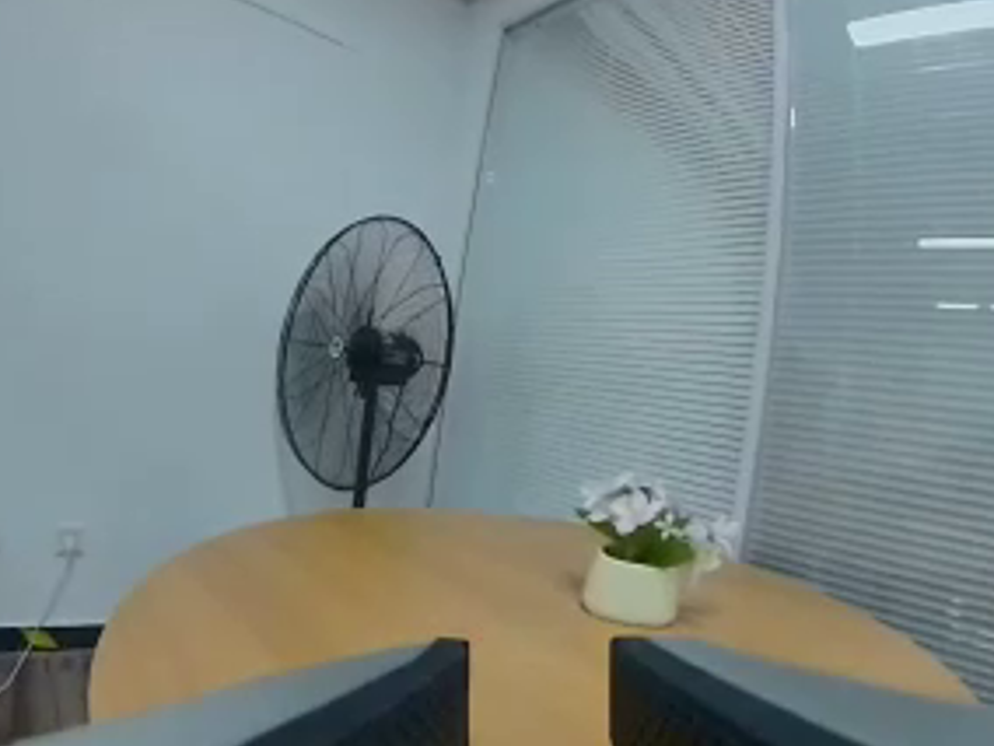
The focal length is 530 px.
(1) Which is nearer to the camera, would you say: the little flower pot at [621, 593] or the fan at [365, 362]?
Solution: The little flower pot
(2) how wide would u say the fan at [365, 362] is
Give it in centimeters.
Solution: ~48.6 cm
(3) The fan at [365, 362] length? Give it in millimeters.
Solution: ~774 mm
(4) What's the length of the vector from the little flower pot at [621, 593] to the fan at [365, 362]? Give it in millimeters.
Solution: ~1049 mm
